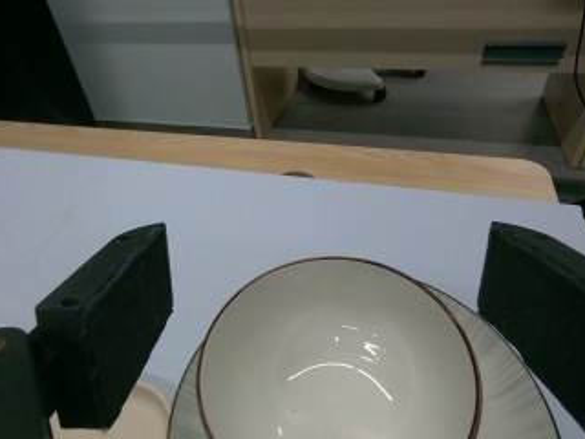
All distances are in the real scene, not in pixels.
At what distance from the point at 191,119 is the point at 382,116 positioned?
76.3cm

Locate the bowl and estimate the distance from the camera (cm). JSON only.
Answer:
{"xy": [339, 364], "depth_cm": 22.4}

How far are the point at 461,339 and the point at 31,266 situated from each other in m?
0.324

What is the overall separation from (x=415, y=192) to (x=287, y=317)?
0.633 ft

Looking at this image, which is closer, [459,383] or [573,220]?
[459,383]

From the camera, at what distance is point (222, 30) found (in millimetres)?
1295

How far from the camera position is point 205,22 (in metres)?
1.291

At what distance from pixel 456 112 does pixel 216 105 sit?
93.2 centimetres

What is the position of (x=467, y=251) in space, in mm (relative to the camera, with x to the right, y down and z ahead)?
(128, 24, 291)

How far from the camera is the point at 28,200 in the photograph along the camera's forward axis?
0.395 meters

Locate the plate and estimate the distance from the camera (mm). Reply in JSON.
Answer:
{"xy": [510, 388], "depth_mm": 198}

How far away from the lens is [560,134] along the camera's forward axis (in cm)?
134.9

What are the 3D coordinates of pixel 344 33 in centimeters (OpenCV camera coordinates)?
(15.9, -56.5, 120.7)

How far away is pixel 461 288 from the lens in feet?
0.877

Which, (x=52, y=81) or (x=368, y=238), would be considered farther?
(x=52, y=81)

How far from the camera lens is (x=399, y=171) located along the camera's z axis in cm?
40.5

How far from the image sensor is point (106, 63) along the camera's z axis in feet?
4.776

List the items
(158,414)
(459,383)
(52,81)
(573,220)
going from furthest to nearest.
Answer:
1. (52,81)
2. (573,220)
3. (158,414)
4. (459,383)

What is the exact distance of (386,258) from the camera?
0.292 meters
